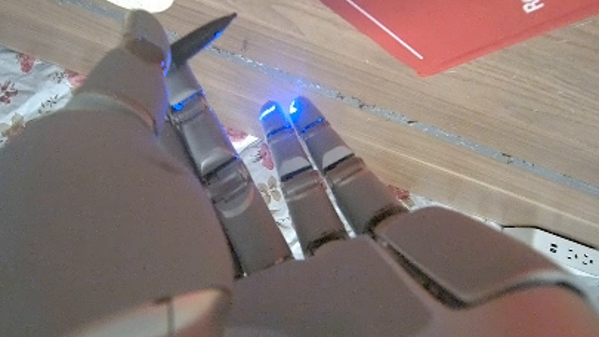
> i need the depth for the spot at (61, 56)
50.6 cm
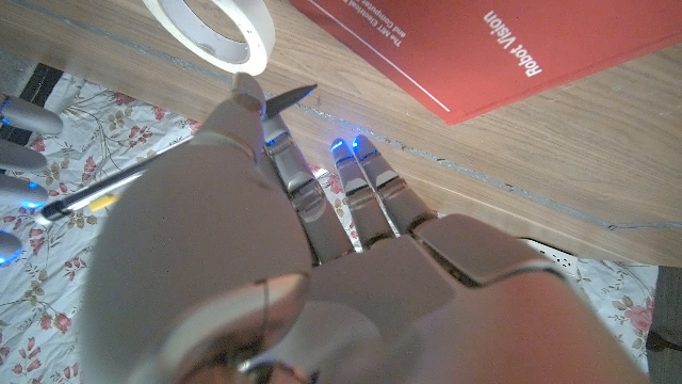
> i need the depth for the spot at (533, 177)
31.9 cm
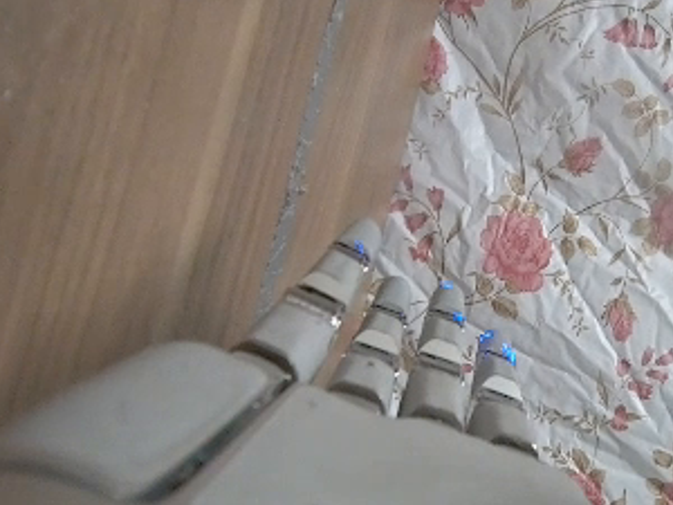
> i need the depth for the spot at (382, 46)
38.2 cm
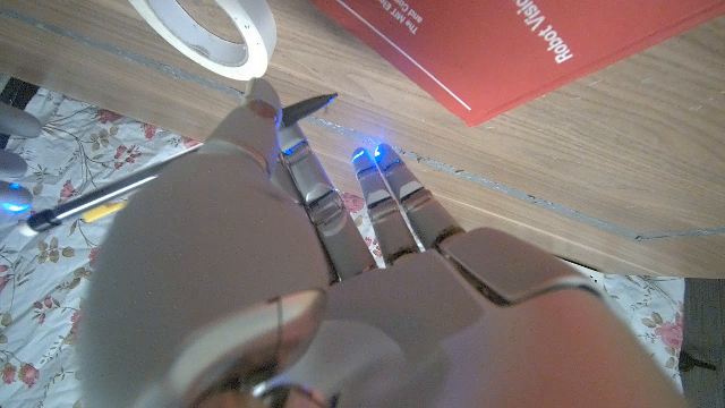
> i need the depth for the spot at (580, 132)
22.7 cm
